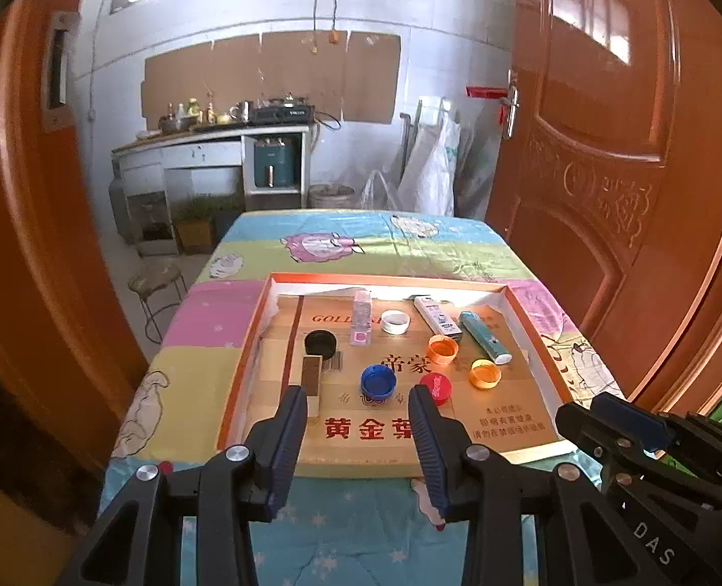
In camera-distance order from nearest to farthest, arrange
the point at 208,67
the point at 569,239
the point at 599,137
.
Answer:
the point at 599,137
the point at 569,239
the point at 208,67

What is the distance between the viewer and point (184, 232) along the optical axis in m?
1.670

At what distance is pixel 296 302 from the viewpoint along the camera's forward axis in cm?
36.5

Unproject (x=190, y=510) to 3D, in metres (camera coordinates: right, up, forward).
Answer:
(-0.046, -0.058, 0.060)

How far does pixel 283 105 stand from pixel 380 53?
2.643 feet

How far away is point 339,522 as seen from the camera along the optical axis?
0.560ft

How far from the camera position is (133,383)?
0.236 m

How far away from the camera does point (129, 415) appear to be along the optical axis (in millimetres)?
210

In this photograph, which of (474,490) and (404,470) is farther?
(404,470)

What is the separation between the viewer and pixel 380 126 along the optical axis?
1868 mm

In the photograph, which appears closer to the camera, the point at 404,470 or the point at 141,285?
the point at 404,470

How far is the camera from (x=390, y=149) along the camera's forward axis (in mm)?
1929

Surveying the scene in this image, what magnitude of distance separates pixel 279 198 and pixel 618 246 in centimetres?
161.5

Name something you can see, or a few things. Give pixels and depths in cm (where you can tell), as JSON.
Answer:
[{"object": "gold bar", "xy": [311, 376], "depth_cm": 25.0}, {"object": "orange wooden door", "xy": [618, 161]}, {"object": "white stick", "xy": [437, 316], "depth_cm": 33.9}, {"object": "kitchen counter", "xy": [211, 146], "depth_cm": 138.0}, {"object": "stool", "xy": [157, 278], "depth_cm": 105.5}, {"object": "clear box", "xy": [362, 316]}]

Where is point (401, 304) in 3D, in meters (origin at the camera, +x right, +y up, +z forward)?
(0.049, -0.014, 0.374)

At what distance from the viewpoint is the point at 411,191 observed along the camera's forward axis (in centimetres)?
150.0

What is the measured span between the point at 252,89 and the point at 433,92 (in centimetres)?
119.3

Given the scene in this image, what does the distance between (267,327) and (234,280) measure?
12.2 cm
